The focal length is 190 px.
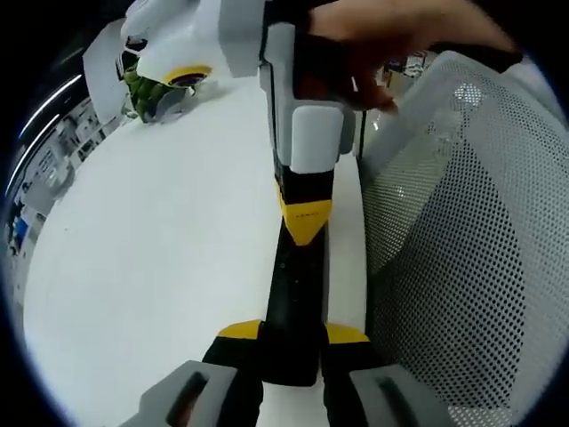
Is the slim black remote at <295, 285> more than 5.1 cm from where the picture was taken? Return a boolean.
True
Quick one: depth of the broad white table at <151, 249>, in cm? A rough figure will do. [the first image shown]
16 cm
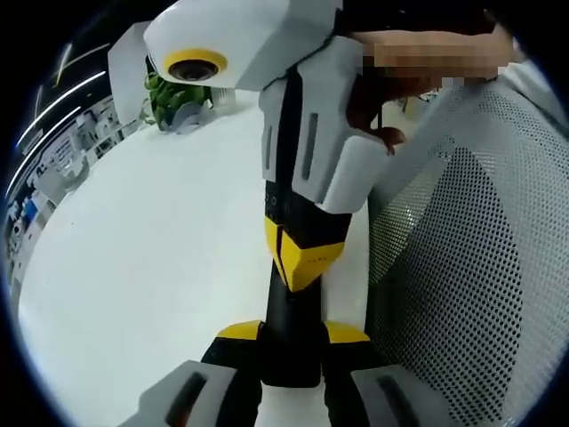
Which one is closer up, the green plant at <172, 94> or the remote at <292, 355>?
The remote
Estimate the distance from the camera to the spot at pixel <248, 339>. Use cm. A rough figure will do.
8 cm
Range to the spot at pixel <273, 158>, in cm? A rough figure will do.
10 cm
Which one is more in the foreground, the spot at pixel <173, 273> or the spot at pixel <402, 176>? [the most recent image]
The spot at pixel <173, 273>
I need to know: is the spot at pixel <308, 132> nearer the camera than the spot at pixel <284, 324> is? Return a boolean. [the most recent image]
True
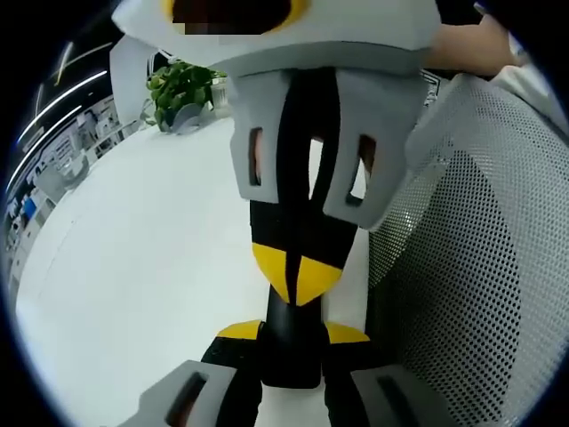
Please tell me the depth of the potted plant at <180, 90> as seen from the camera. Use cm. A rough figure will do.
40 cm
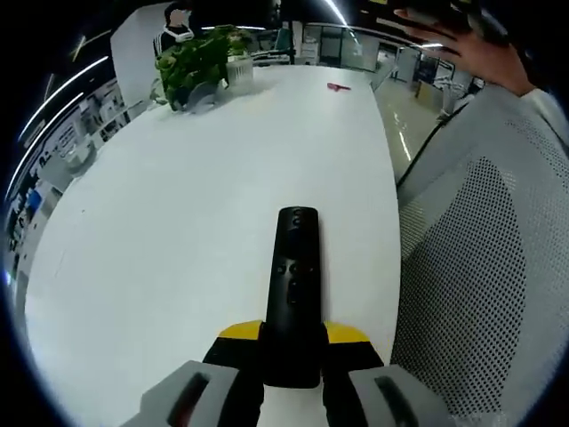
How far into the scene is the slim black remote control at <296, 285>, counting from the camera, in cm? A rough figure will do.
12 cm
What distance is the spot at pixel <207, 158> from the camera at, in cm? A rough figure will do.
26 cm
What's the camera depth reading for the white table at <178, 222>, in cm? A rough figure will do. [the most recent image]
19 cm
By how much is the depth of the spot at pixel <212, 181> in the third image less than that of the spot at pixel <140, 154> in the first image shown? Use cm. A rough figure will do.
4 cm
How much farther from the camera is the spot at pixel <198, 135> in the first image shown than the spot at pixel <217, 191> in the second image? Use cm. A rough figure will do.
7 cm
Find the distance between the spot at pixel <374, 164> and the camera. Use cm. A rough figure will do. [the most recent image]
25 cm
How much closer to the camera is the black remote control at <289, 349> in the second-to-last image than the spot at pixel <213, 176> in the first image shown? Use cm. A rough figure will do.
12 cm
